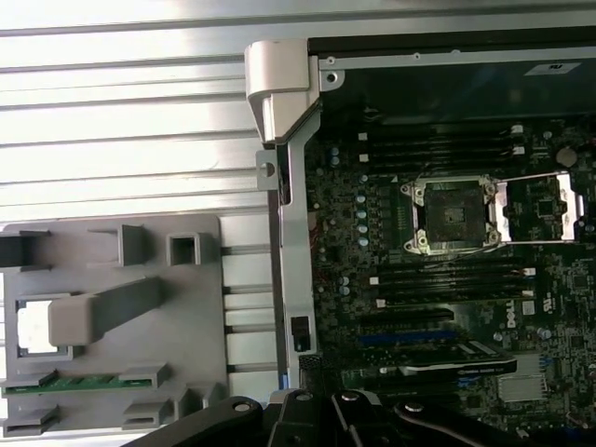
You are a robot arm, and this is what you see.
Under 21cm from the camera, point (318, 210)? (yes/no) no
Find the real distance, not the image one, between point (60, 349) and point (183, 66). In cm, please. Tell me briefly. The real-world distance between point (60, 349) and point (183, 66) is approximately 30.8cm.
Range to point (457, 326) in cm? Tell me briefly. In camera coordinates, point (457, 326) has a depth of 35.6cm.
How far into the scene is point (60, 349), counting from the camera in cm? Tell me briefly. From where the picture was taken, point (60, 349) is about 35.4cm away.
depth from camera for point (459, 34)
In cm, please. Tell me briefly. Relative to the camera, point (459, 34) sits at a depth of 21.1cm.
